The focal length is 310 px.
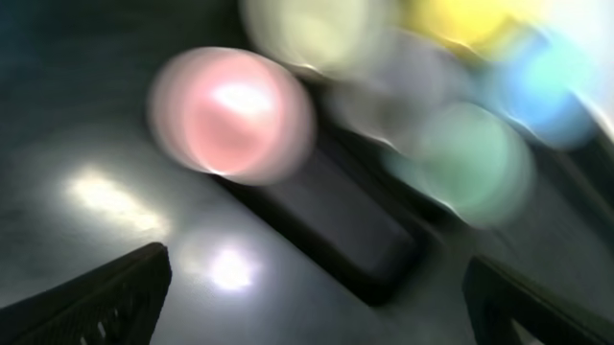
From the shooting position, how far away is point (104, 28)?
0.810 ft

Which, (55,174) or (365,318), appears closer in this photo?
(55,174)

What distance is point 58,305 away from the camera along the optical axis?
0.061 meters

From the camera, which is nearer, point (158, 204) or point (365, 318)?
point (158, 204)

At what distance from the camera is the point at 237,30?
0.271 meters

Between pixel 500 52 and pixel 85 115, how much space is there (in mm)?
325

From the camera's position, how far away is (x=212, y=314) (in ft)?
0.922

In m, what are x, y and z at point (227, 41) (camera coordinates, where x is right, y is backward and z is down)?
(-0.063, -0.269, -0.115)

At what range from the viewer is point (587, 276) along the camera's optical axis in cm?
39.1

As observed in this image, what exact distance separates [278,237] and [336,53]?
0.551ft

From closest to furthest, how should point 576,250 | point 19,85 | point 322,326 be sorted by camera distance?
point 19,85 → point 322,326 → point 576,250

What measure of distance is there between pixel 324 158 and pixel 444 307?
0.216m

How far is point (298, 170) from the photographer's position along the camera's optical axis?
290 millimetres

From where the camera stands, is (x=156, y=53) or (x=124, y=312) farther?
(x=156, y=53)

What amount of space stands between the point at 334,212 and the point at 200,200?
0.124m

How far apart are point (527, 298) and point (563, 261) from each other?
415mm

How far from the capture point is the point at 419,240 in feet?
1.066

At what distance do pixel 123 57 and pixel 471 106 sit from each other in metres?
0.277

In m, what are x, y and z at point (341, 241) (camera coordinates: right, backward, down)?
(0.040, -0.305, 0.066)

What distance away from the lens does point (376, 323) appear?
0.322m

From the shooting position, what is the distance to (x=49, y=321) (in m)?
0.057

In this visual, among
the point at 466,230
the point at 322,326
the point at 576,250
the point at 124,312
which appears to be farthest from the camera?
the point at 576,250

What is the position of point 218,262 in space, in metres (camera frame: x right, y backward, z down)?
(-0.074, -0.280, 0.080)
